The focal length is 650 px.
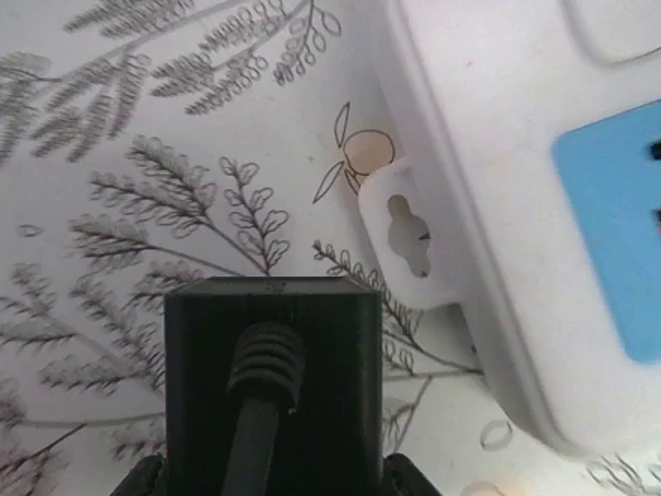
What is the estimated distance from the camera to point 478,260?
95 millimetres

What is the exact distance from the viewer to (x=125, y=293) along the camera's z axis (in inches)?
4.87

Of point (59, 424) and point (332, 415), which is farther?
point (59, 424)

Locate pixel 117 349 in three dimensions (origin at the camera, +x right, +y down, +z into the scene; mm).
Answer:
(-42, 20, 123)

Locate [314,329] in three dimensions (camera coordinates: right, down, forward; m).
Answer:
(-0.002, 0.011, 0.088)

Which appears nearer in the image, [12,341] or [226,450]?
[226,450]

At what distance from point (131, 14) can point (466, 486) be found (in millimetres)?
111

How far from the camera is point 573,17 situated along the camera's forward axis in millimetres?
94

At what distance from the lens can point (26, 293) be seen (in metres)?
0.12

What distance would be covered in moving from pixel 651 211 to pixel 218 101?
0.249 ft

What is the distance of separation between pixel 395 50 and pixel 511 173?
0.96 inches

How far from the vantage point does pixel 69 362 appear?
0.405 ft

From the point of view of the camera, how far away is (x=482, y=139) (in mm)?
94

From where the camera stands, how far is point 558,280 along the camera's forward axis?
9.4 cm

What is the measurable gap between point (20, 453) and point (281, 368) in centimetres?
7.3

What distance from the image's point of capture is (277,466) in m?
0.09

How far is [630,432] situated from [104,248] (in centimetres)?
9.4

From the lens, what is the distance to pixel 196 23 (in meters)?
0.12

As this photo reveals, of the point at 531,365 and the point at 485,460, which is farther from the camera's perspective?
the point at 485,460

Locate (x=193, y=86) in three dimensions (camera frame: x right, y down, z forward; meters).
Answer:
(-0.027, -0.031, 0.124)
